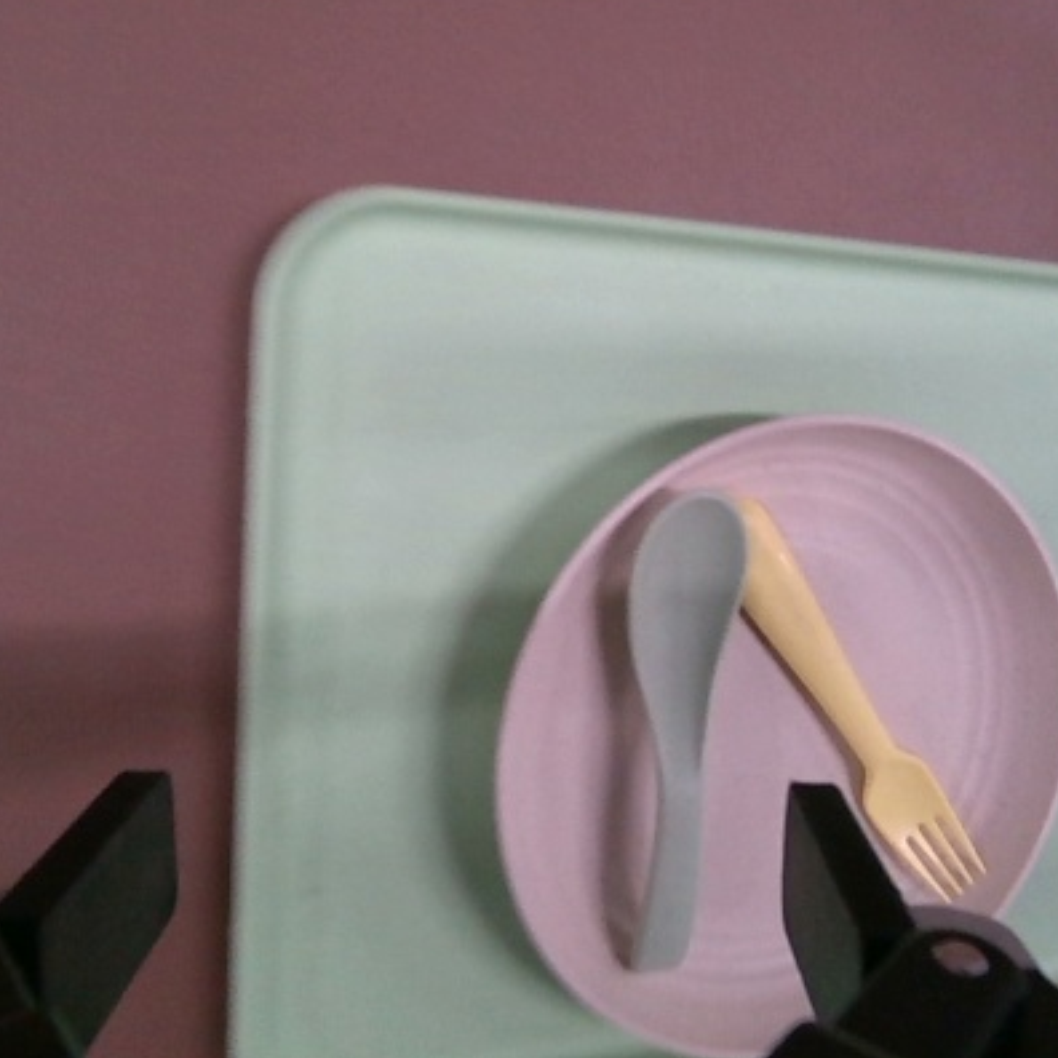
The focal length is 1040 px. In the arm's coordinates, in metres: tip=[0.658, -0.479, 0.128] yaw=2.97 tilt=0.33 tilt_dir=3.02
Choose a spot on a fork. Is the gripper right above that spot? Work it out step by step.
Fork: pixel (907, 808)
Where the gripper would land: (359, 649)
Gap right in the picture: about 0.168 m
Gap up in the picture: about -0.066 m
Picture right, in the arm's axes = (cos(yaw), sin(yaw)) = (cos(2.97), sin(2.97)) = (-0.985, 0.171)
Picture up, in the arm's axes = (-sin(yaw), cos(yaw)) = (-0.171, -0.985)
Move = gap right * picture right + gap up * picture up = 0.168 * (-0.985, 0.171) + (-0.066) * (-0.171, -0.985) = (-0.154, 0.094) m
New position = tip + move = (0.658, -0.479) + (-0.154, 0.094) = (0.504, -0.385) m
Distance to move = sqrt((-0.154)^2 + 0.094^2) = 0.180 m
Lined up (within 0.02 m)? 0.180 >= 0.02, so no
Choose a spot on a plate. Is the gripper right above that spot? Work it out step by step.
Plate: pixel (931, 575)
Where the gripper would land: (359, 649)
Gap right in the picture: about 0.178 m
Gap up in the picture: about 0.007 m
Picture right, in the arm's axes = (cos(yaw), sin(yaw)) = (cos(2.97), sin(2.97)) = (-0.985, 0.171)
Picture up, in the arm's axes = (-sin(yaw), cos(yaw)) = (-0.171, -0.985)
Move = gap right * picture right + gap up * picture up = 0.178 * (-0.985, 0.171) + 0.007 * (-0.171, -0.985) = (-0.177, 0.024) m
New position = tip + move = (0.658, -0.479) + (-0.177, 0.024) = (0.481, -0.455) m
Distance to move = sqrt((-0.177)^2 + 0.024^2) = 0.179 m
Lined up (within 0.02 m)? 0.179 >= 0.02, so no
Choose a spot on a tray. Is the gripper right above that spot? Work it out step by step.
Tray: pixel (479, 370)
Where the gripper would land: (359, 649)
Gap right in the picture: about 0.036 m
Gap up in the picture: about 0.075 m
Picture right, in the arm's axes = (cos(yaw), sin(yaw)) = (cos(2.97), sin(2.97)) = (-0.985, 0.171)
Picture up, in the arm's axes = (-sin(yaw), cos(yaw)) = (-0.171, -0.985)
Move = gap right * picture right + gap up * picture up = 0.036 * (-0.985, 0.171) + 0.075 * (-0.171, -0.985) = (-0.048, -0.068) m
New position = tip + move = (0.658, -0.479) + (-0.048, -0.068) = (0.610, -0.547) m
Distance to move = sqrt((-0.048)^2 + (-0.068)^2) = 0.083 m
Lined up (within 0.02 m)? 0.083 >= 0.02, so no
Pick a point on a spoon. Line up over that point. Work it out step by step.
Spoon: pixel (693, 554)
Where the gripper would land: (359, 649)
Gap right in the picture: about 0.089 m
Gap up in the picture: about 0.023 m
Picture right, in the arm's axes = (cos(yaw), sin(yaw)) = (cos(2.97), sin(2.97)) = (-0.985, 0.171)
Picture up, in the arm's axes = (-sin(yaw), cos(yaw)) = (-0.171, -0.985)
Move = gap right * picture right + gap up * picture up = 0.089 * (-0.985, 0.171) + 0.023 * (-0.171, -0.985) = (-0.092, -0.007) m
New position = tip + move = (0.658, -0.479) + (-0.092, -0.007) = (0.566, -0.486) m
Distance to move = sqrt((-0.092)^2 + (-0.007)^2) = 0.092 m
Lined up before the move (within 0.02 m)? 0.092 >= 0.02, so no
